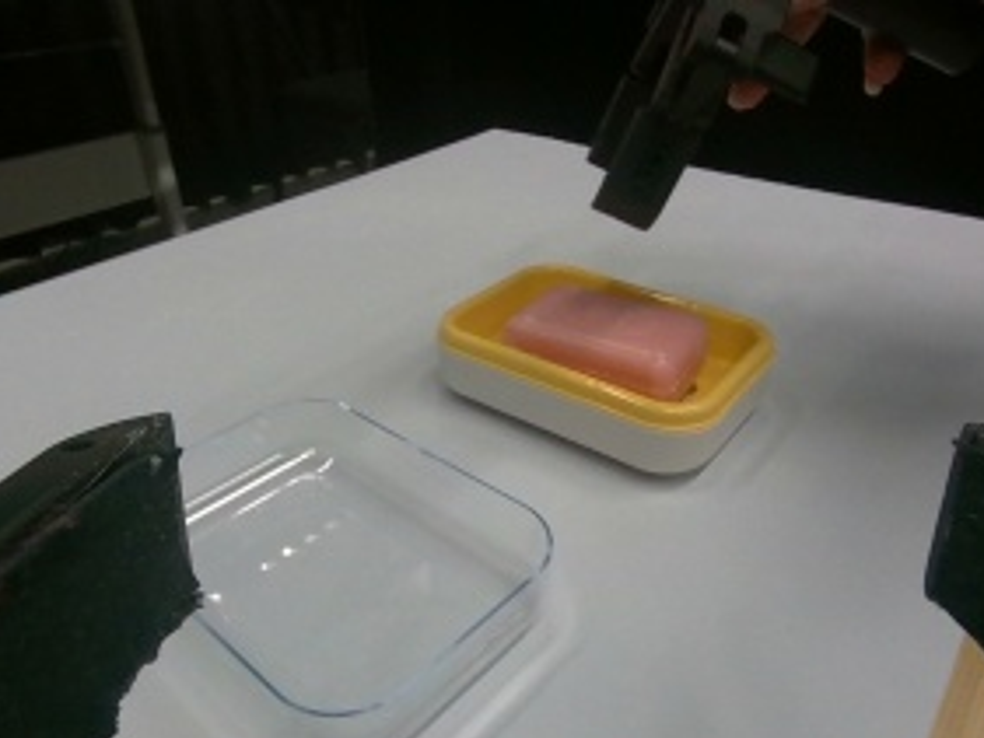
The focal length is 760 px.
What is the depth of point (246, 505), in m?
0.287
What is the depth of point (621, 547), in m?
0.269
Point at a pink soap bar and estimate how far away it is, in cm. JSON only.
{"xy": [628, 341], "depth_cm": 30.7}
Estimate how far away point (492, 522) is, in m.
0.266
